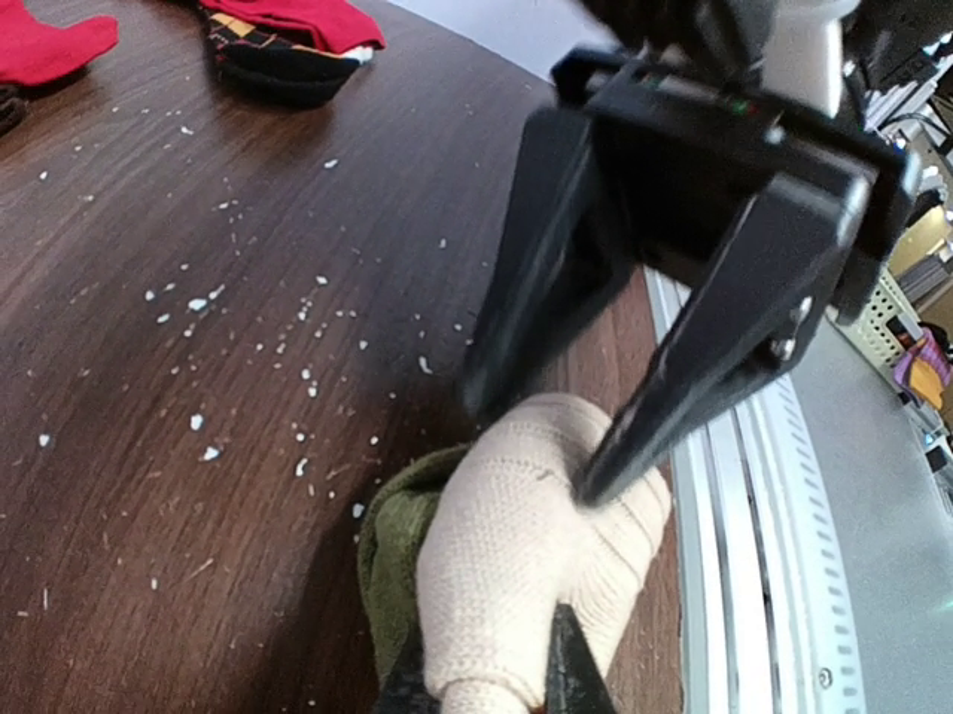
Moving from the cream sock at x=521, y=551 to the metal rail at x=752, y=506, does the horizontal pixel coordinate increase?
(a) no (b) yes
(b) yes
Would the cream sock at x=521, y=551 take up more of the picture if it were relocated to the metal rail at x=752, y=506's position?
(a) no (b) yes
(a) no
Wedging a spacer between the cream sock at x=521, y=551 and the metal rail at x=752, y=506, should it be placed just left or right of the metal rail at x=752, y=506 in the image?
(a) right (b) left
(b) left
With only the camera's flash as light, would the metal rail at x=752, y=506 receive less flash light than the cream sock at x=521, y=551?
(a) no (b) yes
(b) yes
